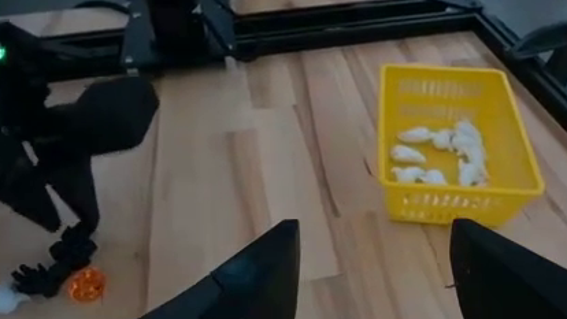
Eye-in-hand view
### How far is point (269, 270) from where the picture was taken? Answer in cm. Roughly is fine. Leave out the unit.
8

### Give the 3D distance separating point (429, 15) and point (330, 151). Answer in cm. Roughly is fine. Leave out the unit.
26

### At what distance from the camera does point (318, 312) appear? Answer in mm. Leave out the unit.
296

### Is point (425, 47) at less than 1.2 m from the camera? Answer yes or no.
yes

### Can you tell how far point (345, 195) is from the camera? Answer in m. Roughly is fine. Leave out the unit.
0.37

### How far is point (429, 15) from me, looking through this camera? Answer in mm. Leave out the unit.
540

